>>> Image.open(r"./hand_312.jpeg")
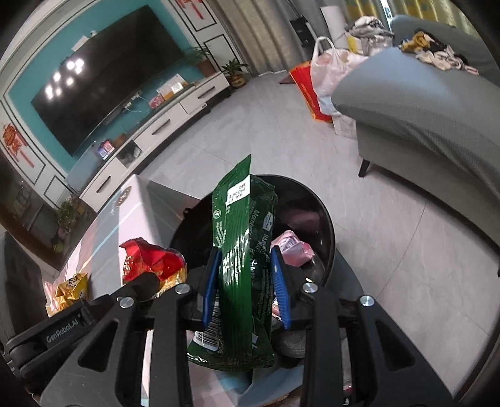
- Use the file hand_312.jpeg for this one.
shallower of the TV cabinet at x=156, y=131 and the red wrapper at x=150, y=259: The red wrapper
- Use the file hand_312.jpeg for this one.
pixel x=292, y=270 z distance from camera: 9 centimeters
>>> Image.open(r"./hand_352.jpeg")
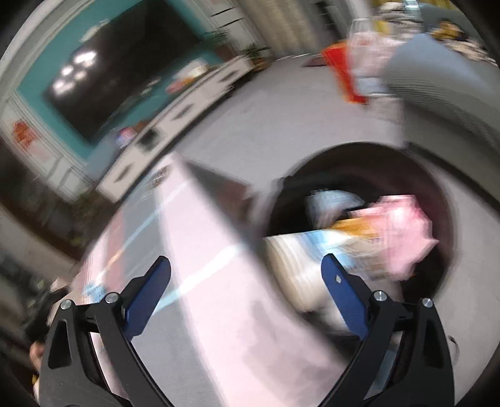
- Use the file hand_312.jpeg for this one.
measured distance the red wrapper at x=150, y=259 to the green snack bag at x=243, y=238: 9 centimeters
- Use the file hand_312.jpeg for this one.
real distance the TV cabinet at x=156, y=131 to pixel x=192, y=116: 43 centimeters
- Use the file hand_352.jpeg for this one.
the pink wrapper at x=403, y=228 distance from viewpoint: 18 centimeters
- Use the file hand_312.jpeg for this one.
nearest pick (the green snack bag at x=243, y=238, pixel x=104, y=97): The green snack bag at x=243, y=238
